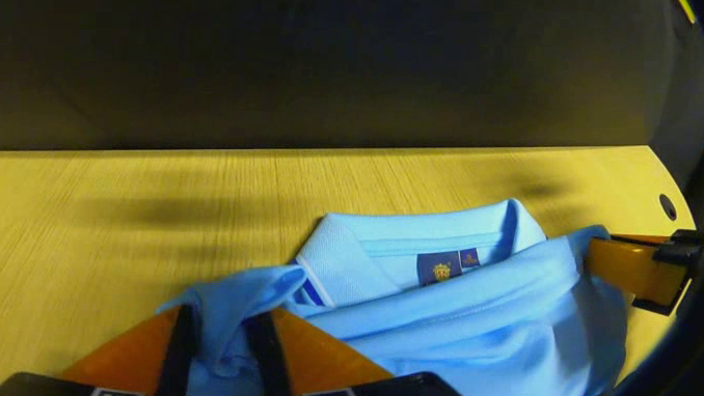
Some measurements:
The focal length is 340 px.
Operator: whats closer to the camera point (349,383) or point (21,285)
Robot: point (349,383)
Operator: Estimate how far point (19,337) lies from point (349,383) in the physical scene. No need to be exact.
Robot: 164 mm
Operator: How far is point (440,49) from me, looking through this camera? No need to be exact.
Robot: 167 mm
Operator: Estimate how far point (42,315) lies from point (461,144) in the physical scene. No need to be exact.
Robot: 327 mm
Operator: quick q: point (275,83) farther from cam than point (461,144)? (yes/no)
Robot: no
Operator: How much distance separates the camera from point (42,315)? No need to be exact.
Robot: 108 mm
Operator: Give the depth of point (19,337) relative to the camera. No need to be exact.
Robot: 92 mm
Operator: What is the direct line distance between point (21,285) and point (275,83)? No need to be exact.
Robot: 204 mm
